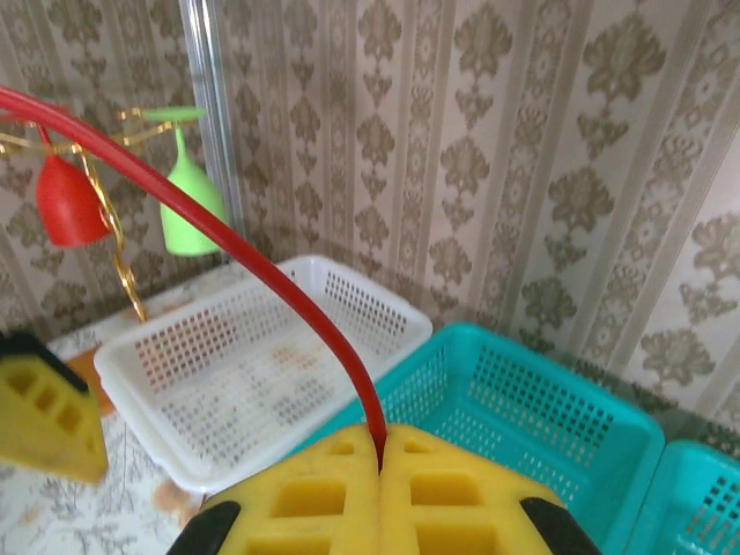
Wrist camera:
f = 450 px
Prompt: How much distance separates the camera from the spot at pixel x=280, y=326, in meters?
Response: Roughly 0.708 meters from the viewpoint.

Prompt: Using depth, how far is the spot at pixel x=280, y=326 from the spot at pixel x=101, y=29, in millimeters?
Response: 504 millimeters or so.

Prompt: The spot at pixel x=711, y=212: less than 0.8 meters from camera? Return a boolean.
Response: true

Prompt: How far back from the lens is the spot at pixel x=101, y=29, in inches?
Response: Somewhere near 25.3 inches.

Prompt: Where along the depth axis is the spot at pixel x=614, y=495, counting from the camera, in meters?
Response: The spot at pixel x=614, y=495 sits about 0.428 meters away.

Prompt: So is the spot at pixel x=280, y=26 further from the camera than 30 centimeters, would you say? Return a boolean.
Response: true

